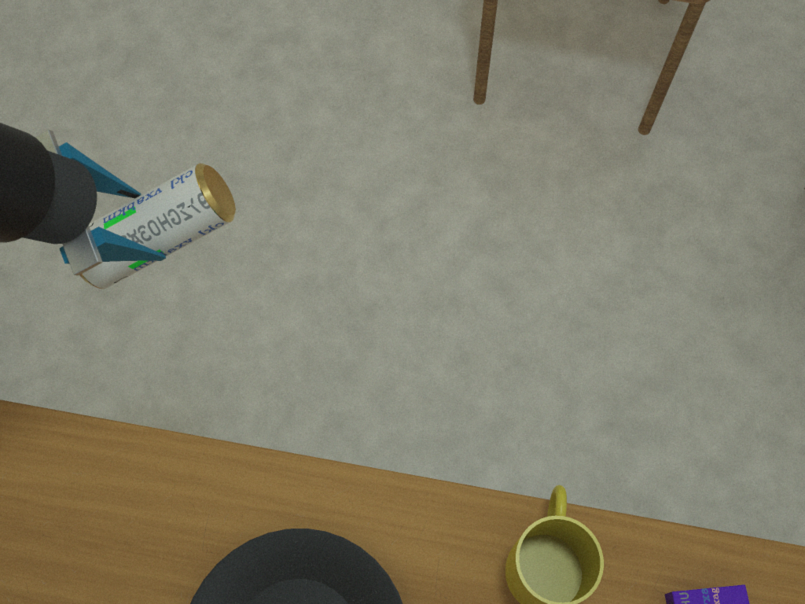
> What's the spatial distance between point (82, 301) and point (643, 248)?
a: 1196 mm
b: 1932 mm
c: 458 mm
d: 740 mm
a
> Which is nearer in depth, the can located at (166, 219) or the mug located at (555, 558)?
a: the can
b: the mug
a
> Which is farther away in this picture, point (254, 559) or point (768, 338)?
a: point (254, 559)
b: point (768, 338)
b
> How far away from the viewer does point (643, 248) sit?
a: 8744 mm
b: 18552 mm
c: 1942 mm
d: 4121 mm
c
> Tell me which of point (82, 301) and point (66, 505) is more distant from the lens.
a: point (66, 505)
b: point (82, 301)
b
> How far is point (213, 569) from where the picture was taken?
a: 1810 mm
b: 888 mm
b
